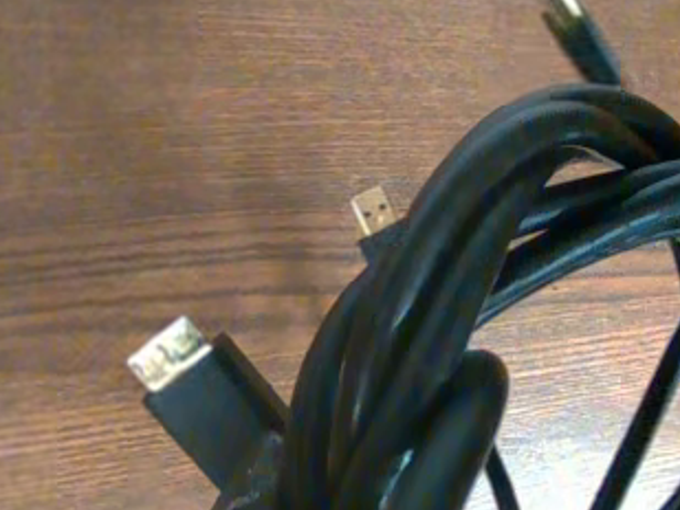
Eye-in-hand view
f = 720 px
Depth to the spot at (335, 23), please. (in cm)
26.3
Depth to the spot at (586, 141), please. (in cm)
9.3
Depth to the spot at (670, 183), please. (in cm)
10.1
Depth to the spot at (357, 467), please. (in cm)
7.0
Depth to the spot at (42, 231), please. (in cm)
21.5
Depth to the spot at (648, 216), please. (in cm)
9.9
